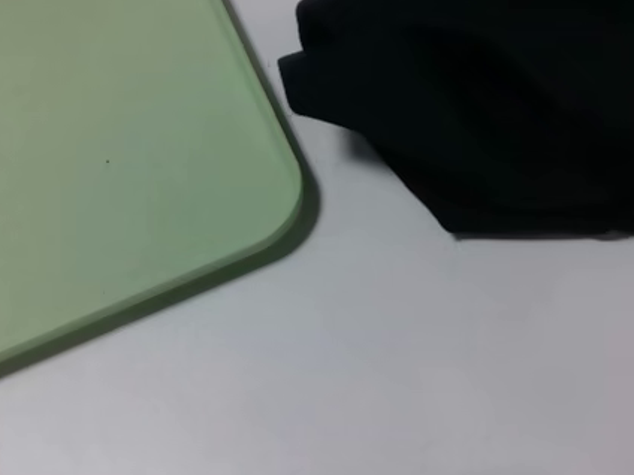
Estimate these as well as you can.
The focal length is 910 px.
Pixel (183, 465) lies at roughly 0.36 m from the camera.
The segment joining pixel (404, 383) and pixel (438, 314) has a length of 0.03 m.
Seen from the camera, pixel (51, 66) lies at a depth of 0.47 m.
A straight line from pixel (51, 66) to pixel (437, 435) would be 0.27 m long.
